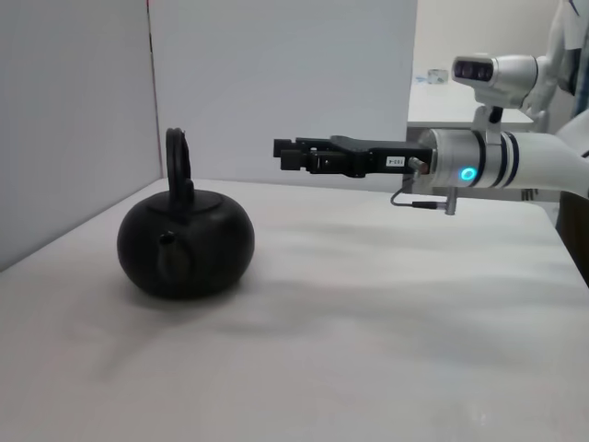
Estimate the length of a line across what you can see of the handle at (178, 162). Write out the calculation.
Physical size ≈ 7.7 cm
Edge pixels: (176, 128), (182, 207)
Apparent size = √((182 - 176)² + (207 - 128)²) = 79 px
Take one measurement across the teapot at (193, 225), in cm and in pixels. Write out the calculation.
Physical size ≈ 12.1 cm
Edge pixels: (142, 200), (252, 255)
Apparent size = √((252 - 142)² + (255 - 200)²) = 123 px
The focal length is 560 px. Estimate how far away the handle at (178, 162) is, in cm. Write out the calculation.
Distance = focal length × physical size / apparent size = 560 × 7.7 / 79 = 54.6 cm
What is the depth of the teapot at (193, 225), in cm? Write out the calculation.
Distance = focal length × physical size / apparent size = 560 × 12.1 / 123 = 55.1 cm
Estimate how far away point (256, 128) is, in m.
0.89
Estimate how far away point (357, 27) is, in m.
0.81
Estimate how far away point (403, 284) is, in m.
0.58
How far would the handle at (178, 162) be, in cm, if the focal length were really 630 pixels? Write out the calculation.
Distance = focal length × physical size / apparent size = 630 × 7.7 / 79 = 61.4 cm
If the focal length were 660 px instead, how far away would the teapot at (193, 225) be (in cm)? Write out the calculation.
Distance = focal length × physical size / apparent size = 660 × 12.1 / 123 = 64.9 cm
